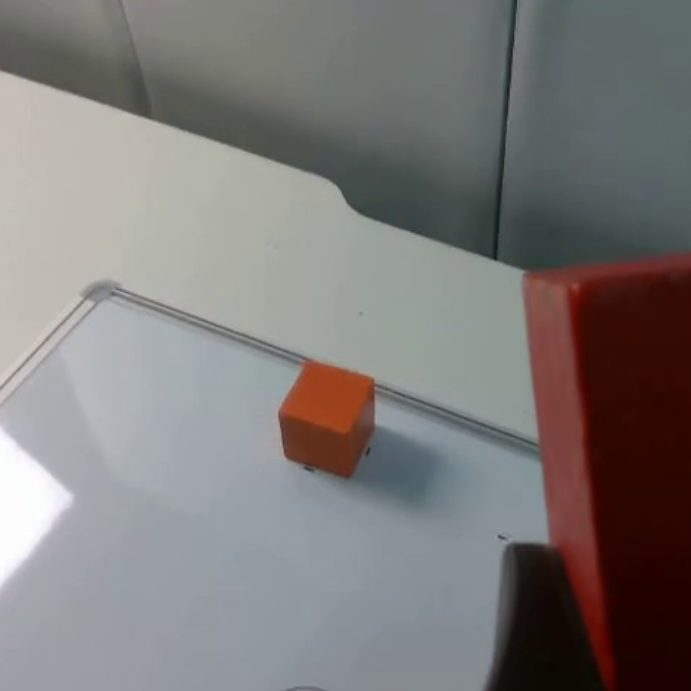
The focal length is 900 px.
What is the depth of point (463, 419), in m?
0.635
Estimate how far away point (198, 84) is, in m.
0.864
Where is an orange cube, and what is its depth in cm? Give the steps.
Position in the image: (327, 410)
Opposite edges: (312, 466), (341, 369)
Span in pixels = sqrt((341 - 312)^2 + (466 - 369)^2) = 101 px
Actual span: about 6.9 cm
Depth = focal length * actual span / span in pixels = 900 * 6.9 / 101 = 61.5 cm
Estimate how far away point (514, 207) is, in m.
0.768
